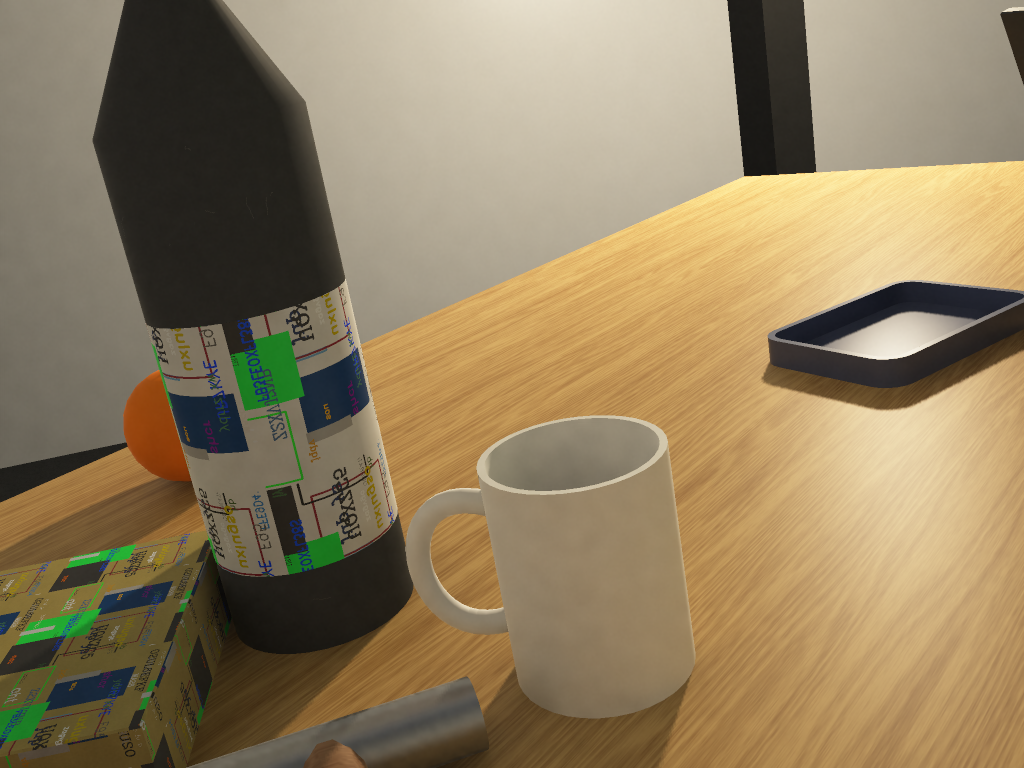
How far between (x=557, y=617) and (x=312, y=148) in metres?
0.218

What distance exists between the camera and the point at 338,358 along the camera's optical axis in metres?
0.439

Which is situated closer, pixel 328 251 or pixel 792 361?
pixel 328 251

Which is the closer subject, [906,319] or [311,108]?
[906,319]

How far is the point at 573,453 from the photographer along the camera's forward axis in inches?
16.62

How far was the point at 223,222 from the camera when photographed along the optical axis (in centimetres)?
40.0

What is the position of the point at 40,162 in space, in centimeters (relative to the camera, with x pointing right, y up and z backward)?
(-144.0, 67.6, -312.0)

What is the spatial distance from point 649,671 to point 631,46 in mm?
3164

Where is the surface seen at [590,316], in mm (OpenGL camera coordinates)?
(70, 60, -915)

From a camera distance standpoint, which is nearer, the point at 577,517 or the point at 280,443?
the point at 577,517

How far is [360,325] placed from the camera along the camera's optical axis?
3418mm

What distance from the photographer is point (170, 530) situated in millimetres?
617

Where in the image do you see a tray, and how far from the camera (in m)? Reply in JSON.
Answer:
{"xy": [898, 332], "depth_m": 0.725}

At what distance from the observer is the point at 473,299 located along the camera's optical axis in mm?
1053

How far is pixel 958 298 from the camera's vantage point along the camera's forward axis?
0.754 m

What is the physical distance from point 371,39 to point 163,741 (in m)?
3.050

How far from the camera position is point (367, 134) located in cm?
324.4

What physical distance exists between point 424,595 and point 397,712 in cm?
5.9
